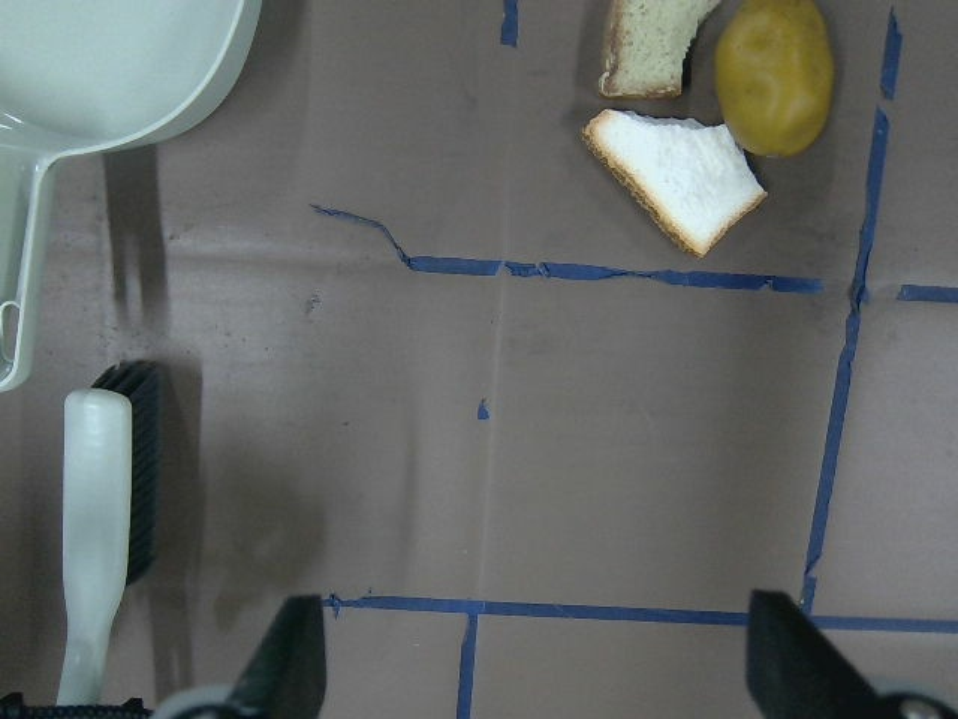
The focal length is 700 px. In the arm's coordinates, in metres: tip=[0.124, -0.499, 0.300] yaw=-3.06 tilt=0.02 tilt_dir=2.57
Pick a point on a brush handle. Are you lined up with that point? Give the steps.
Brush handle: pixel (98, 415)
Where the gripper would land: (493, 389)
Error right in the image ≈ -0.233 m
Error up in the image ≈ 0.001 m
Image right, in the arm's axes = (cos(yaw), sin(yaw)) = (cos(-3.06), sin(-3.06)) = (-0.997, -0.082)
Image up, in the arm's axes = (-sin(yaw), cos(yaw)) = (0.082, -0.997)
Move = error right · image right + error up · image up = -0.233 · (-0.997, -0.082) + 0.001 · (0.082, -0.997) = (0.232, 0.018) m
New position = tip + move = (0.124, -0.499) + (0.232, 0.018) = (0.356, -0.481) m
Length of the move = √(0.232² + 0.018²) = 0.233 m
Lined up (within 0.02 m)? 0.233 ≥ 0.02, so no
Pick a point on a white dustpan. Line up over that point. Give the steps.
White dustpan: pixel (101, 75)
Where the gripper would land: (493, 389)
Error right in the image ≈ -0.235 m
Error up in the image ≈ 0.204 m
Image right, in the arm's axes = (cos(yaw), sin(yaw)) = (cos(-3.06), sin(-3.06)) = (-0.997, -0.082)
Image up, in the arm's axes = (-sin(yaw), cos(yaw)) = (0.082, -0.997)
Move = error right · image right + error up · image up = -0.235 · (-0.997, -0.082) + 0.204 · (0.082, -0.997) = (0.251, -0.184) m
New position = tip + move = (0.124, -0.499) + (0.251, -0.184) = (0.375, -0.683) m
Length of the move = √(0.251² + (-0.184)²) = 0.311 m
Already lined up (within 0.02 m)? 0.311 ≥ 0.02, so no
